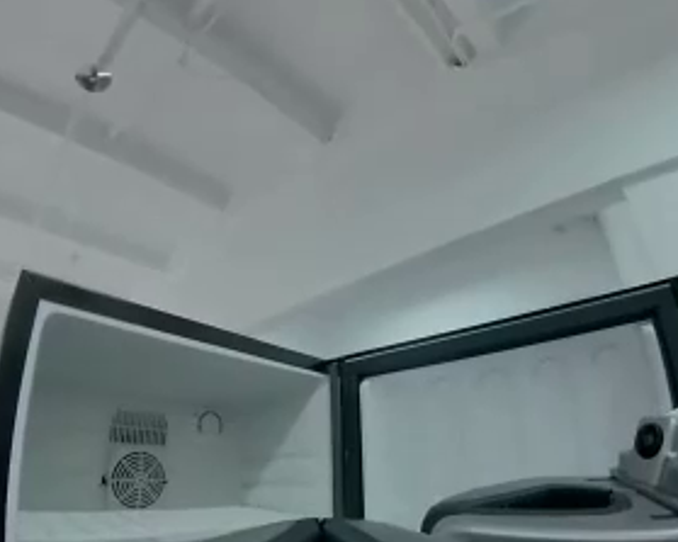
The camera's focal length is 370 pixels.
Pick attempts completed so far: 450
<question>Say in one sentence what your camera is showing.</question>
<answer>The picture looks up at an open, dark-edged fridge-like compartment with a pale interior, beneath a pale ceiling, with part of a grey and black device at the lower right.</answer>
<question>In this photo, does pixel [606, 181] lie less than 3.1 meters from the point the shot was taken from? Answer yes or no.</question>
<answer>yes</answer>
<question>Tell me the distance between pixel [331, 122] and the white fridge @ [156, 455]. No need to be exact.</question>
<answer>about 4.1 meters</answer>
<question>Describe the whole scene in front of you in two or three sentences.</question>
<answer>A small fridge or similar cabinet stands open, with a round vent and a slotted grille on the back wall of its empty-looking pale interior and its dark-framed door swung to the right. Above it is a pale ceiling with beams and a few fixtures hanging from it. Part of a grey and black device shows in the lower right corner.</answer>
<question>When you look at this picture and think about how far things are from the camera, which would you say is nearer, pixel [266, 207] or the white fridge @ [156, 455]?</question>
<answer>the white fridge @ [156, 455]</answer>
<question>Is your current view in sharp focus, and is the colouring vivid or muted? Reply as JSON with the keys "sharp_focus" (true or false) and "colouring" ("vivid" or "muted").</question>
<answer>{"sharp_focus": false, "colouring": "muted"}</answer>
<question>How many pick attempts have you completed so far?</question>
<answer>I have completed 450 pick attempts so far.</answer>
